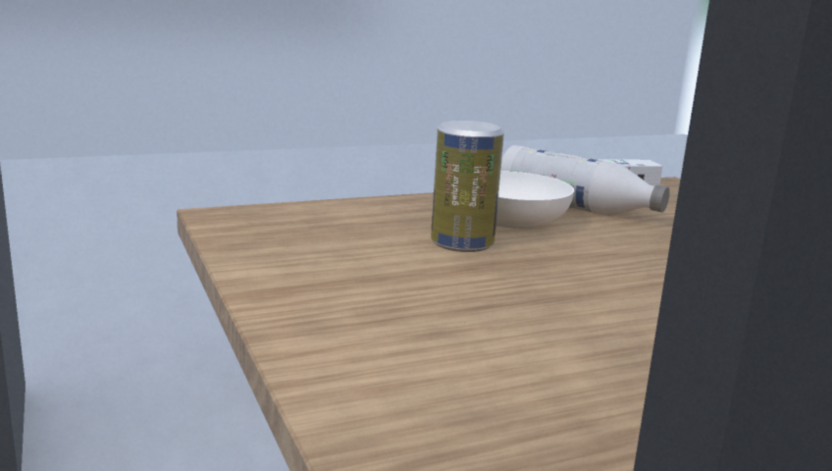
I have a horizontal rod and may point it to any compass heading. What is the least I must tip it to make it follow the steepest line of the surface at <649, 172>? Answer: approximately 90°
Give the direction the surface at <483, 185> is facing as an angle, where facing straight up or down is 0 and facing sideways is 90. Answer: approximately 90°
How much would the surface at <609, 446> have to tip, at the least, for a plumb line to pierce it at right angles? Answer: approximately 0°
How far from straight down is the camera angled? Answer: approximately 72°
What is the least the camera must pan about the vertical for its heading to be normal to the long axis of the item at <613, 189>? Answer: approximately 34°
